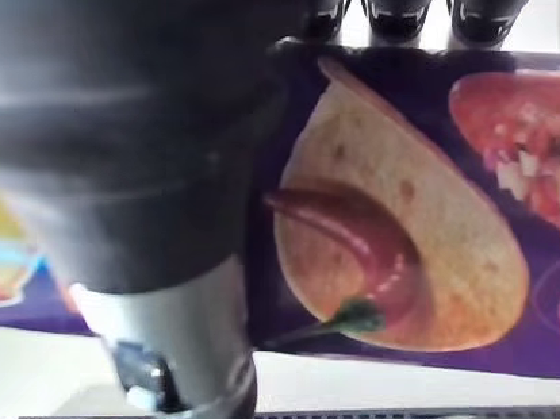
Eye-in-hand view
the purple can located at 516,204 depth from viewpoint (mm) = 77
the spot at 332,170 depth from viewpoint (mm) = 84
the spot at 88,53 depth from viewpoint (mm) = 45
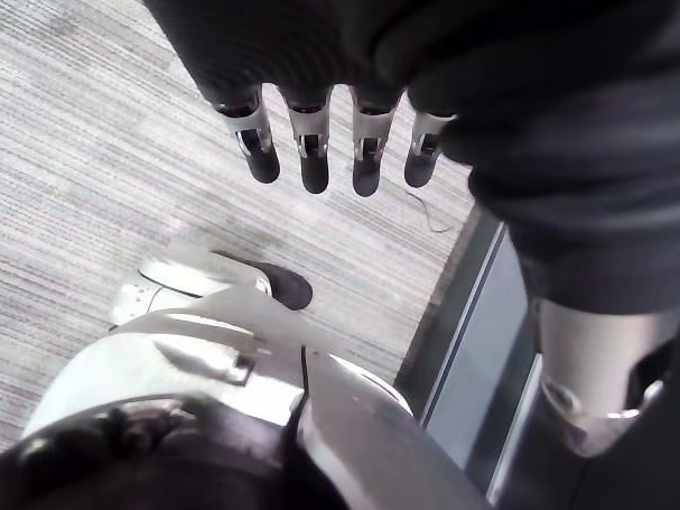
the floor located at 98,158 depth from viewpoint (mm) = 515
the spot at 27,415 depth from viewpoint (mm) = 493
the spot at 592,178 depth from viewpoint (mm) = 52
